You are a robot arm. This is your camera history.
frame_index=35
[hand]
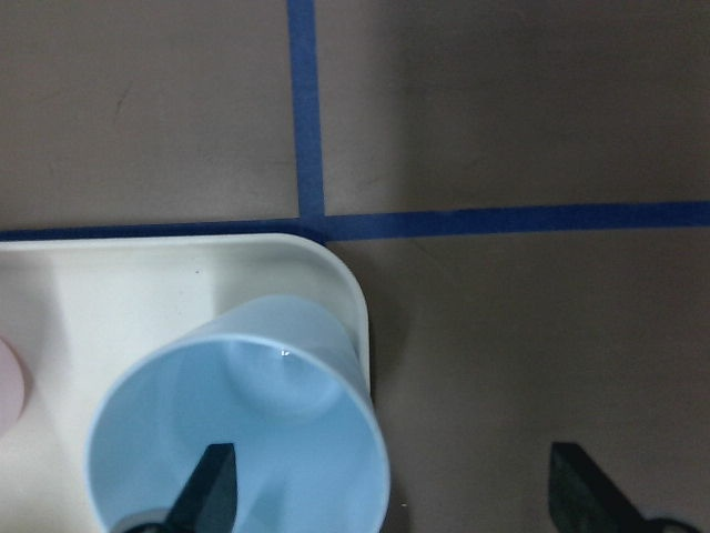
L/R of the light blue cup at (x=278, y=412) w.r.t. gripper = Left.
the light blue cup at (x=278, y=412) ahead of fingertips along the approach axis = 5 centimetres.
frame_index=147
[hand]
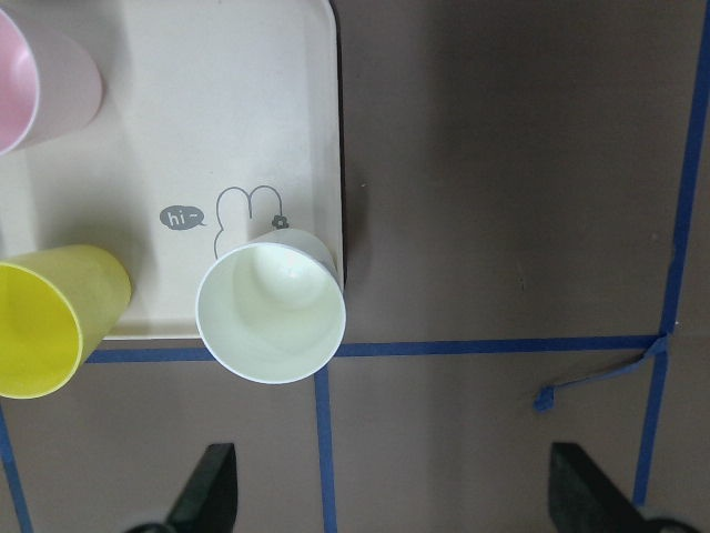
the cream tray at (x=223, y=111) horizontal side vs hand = Left.
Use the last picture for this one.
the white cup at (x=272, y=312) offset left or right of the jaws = Left by 7 centimetres.
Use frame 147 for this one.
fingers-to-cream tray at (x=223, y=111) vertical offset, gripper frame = Up by 13 centimetres.
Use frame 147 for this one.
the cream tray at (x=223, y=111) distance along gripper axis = 17 centimetres.
